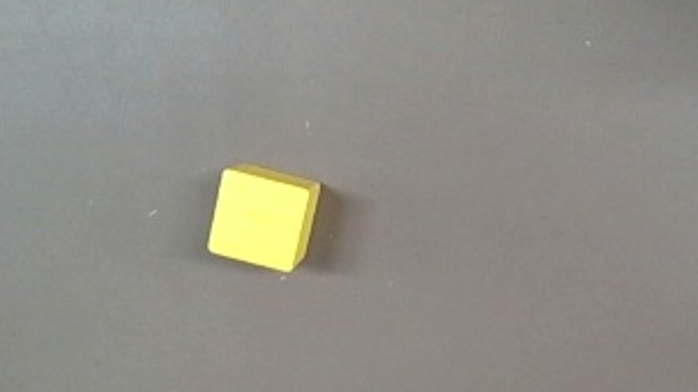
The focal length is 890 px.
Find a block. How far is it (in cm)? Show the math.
Location: (263, 217)
Edges: (215, 207), (312, 229)
Apparent size = √((312 − 215)² + (229 − 207)²) = 99 px
True size ≈ 5.6 cm
Distance = focal length × true size / apparent size = 890 × 5.6 / 99 = 50.3 cm
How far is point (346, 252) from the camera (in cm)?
55.6
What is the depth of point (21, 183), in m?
0.55
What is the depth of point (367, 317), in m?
0.56
